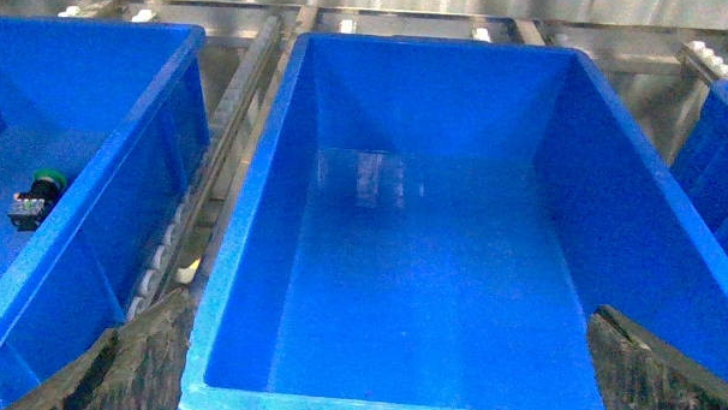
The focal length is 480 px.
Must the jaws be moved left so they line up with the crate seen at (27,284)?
Yes
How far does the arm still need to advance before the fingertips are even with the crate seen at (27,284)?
Roughly 16.4 centimeters
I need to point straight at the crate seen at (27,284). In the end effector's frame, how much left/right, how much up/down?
Left: 21.4 centimeters, then down: 13.0 centimeters
